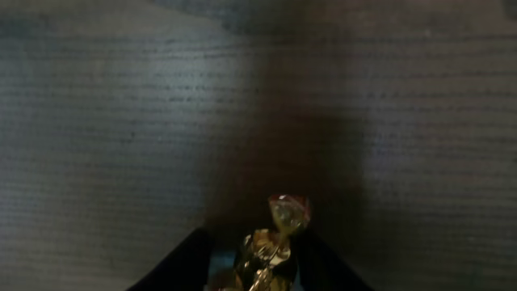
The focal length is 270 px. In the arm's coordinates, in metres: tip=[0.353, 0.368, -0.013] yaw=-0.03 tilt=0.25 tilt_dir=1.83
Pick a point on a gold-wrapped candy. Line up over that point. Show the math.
Gold-wrapped candy: at (274, 238)
Going straight down, the gripper lands at: (257, 229)
Error right in the image ≈ 0.006 m
Error up in the image ≈ 0.007 m, ignoring height (the point only appears below the landing spot because of the viewpoint)
Image right, in the arm's axes = (cos(yaw), sin(yaw)) = (cos(-0.03), sin(-0.03)) = (1.000, -0.030)
Image up, in the arm's axes = (-sin(yaw), cos(yaw)) = (0.030, 1.000)
Move = error right · image right + error up · image up = 0.006 · (1.000, -0.030) + 0.007 · (0.030, 1.000) = (0.006, 0.007) m
Goal = tip + move = (0.353, 0.368) + (0.006, 0.007) = (0.359, 0.375) m
Length of the move = √(0.006² + 0.007²) = 0.009 m
Already lined up (within 0.02 m)? 0.009 < 0.02, so yes
